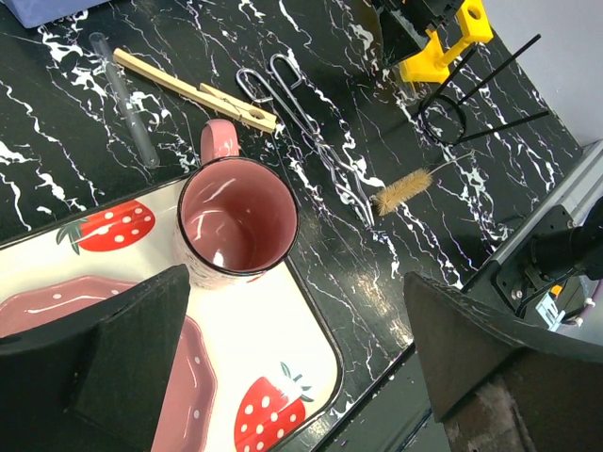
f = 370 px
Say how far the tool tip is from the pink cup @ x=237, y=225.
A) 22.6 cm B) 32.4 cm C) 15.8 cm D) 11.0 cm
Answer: A) 22.6 cm
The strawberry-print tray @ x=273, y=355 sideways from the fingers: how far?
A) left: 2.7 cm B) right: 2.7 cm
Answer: A) left: 2.7 cm
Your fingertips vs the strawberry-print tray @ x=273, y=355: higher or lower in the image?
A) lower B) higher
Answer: B) higher
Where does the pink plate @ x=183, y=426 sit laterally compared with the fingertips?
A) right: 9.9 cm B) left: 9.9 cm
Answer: B) left: 9.9 cm
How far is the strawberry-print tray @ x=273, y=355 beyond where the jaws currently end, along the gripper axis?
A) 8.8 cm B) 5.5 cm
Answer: B) 5.5 cm
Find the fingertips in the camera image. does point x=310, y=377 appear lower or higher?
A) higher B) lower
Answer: B) lower
